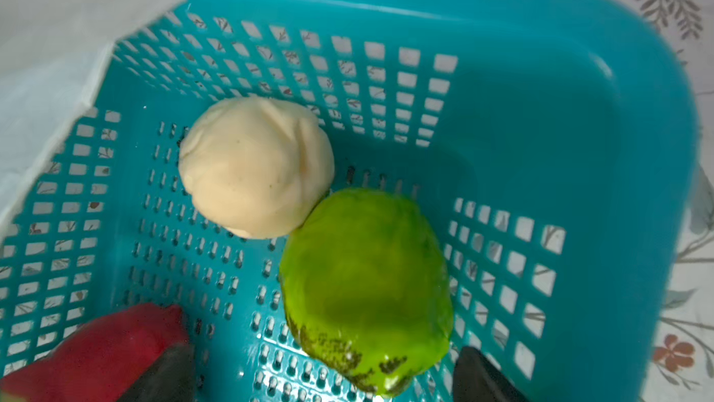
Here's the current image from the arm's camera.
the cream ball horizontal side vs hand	left
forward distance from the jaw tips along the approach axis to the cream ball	6.1 centimetres
